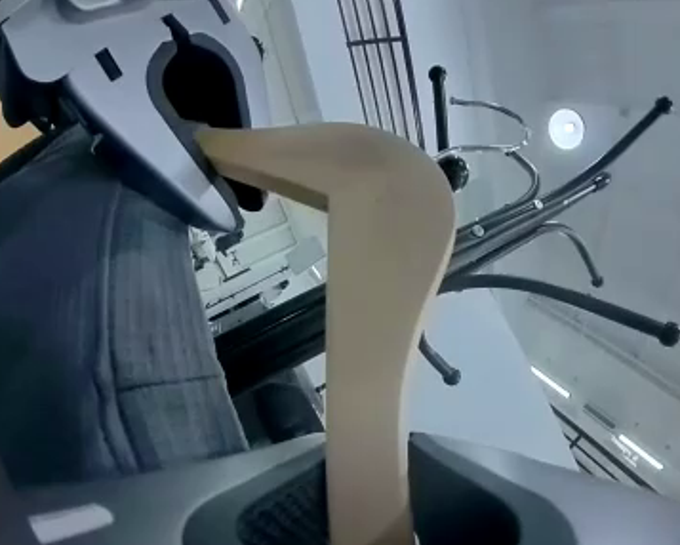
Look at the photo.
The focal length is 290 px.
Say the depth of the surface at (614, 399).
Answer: Maybe 12.3ft.
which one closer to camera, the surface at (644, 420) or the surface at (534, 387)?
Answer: It looks like the surface at (534, 387) is nearer.
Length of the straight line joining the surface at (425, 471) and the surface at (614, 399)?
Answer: It's about 22.6ft.
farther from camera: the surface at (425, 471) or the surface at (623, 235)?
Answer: The surface at (623, 235) is the more distant one.
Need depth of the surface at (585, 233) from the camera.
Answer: It's roughly 12.6ft from the lens.
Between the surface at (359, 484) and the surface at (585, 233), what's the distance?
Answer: The distance is about 18.7ft.
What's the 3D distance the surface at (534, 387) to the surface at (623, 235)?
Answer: Just about 10.8ft.
